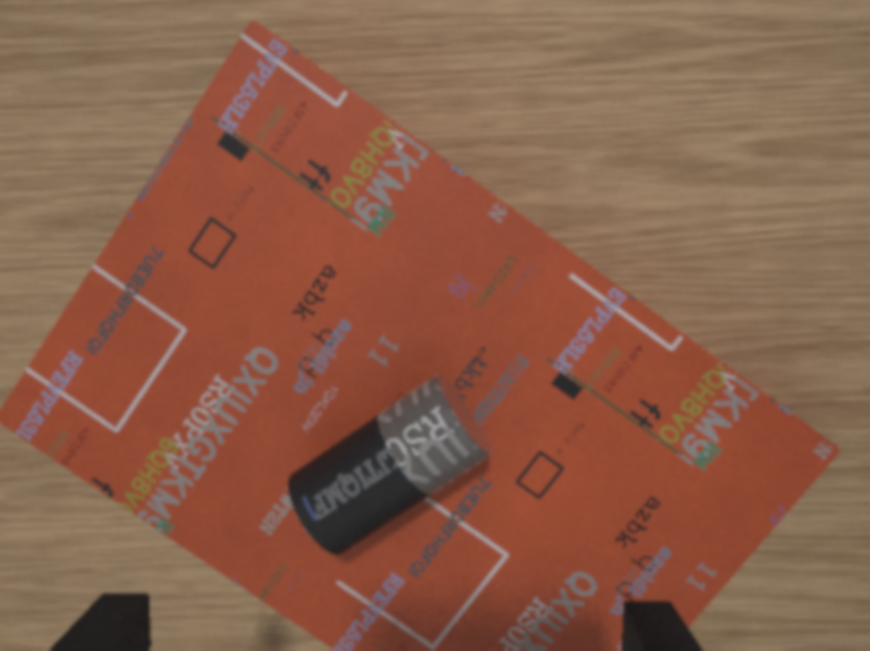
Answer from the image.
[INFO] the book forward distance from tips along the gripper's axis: 3.4 inches.
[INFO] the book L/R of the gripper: Left.
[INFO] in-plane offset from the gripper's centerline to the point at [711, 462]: Right by 3.4 inches, then up by 0.0 inches.
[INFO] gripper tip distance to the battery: 2.4 inches.
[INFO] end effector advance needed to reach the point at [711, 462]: 3.3 inches.
